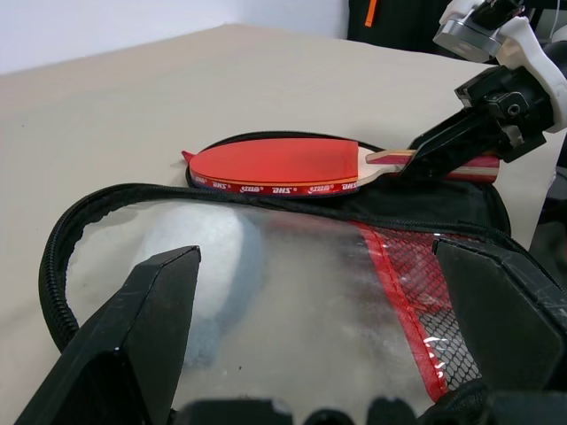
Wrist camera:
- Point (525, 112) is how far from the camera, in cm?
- 21.4cm
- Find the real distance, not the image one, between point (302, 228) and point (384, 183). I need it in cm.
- 9.8cm
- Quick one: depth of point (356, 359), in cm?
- 15.7cm
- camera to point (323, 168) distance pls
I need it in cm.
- 25.7cm
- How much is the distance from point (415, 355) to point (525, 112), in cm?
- 16.8cm
